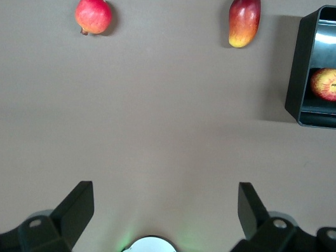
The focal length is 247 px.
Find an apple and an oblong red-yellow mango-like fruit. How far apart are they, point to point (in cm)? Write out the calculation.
Apple: pixel (330, 83), depth ≈ 52.7 cm
Oblong red-yellow mango-like fruit: pixel (245, 18), depth ≈ 51.6 cm
Offset in the image plane ≈ 23.2 cm
Depth offset = 52.7 − 51.6 = 1.1 cm
Straight-line distance = √(offset in the image plane² + depth offset²) = √(23.2² + 1.1²) = 23.2 cm
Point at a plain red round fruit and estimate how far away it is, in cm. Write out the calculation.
Pixel: (94, 14)
Edges: (74, 15), (111, 15)
Apparent size = 111 − 74 = 37 px
Physical size ≈ 7.8 cm
Distance from the camera = focal length × physical size / apparent size = 247 × 7.8 / 37 = 52.1 cm
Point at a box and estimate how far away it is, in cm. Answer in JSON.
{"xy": [298, 74], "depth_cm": 53.7}
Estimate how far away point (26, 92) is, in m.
0.630
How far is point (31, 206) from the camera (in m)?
0.699
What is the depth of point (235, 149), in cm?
63.8
